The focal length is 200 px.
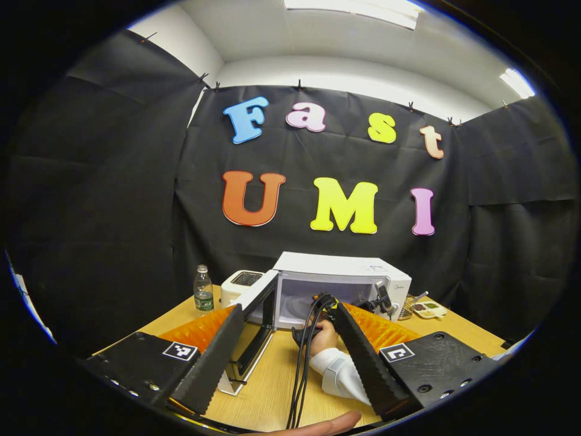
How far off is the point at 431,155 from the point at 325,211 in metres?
0.85

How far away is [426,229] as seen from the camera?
90.4 centimetres

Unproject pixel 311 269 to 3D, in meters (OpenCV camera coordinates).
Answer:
(0.060, 0.165, 0.522)

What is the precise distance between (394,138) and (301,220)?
80.8 cm

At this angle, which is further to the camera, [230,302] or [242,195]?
[242,195]

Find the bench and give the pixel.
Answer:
[268,387]

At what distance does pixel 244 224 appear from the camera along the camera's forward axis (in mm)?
907

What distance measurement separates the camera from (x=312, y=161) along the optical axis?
3.103 feet

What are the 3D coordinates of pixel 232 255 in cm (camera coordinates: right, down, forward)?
(-28.1, 20.4, 89.2)

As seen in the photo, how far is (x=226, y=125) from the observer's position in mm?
933

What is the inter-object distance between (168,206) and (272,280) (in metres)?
0.72

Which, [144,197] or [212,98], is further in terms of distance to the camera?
[212,98]

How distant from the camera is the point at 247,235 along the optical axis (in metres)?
0.90

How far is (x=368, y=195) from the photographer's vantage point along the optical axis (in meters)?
0.94

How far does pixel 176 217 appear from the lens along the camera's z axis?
85.4 centimetres

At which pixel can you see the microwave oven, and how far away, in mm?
(344,281), 483 mm

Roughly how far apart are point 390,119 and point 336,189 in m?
0.68

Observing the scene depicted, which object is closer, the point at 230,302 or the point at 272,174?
the point at 230,302

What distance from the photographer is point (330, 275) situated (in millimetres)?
481
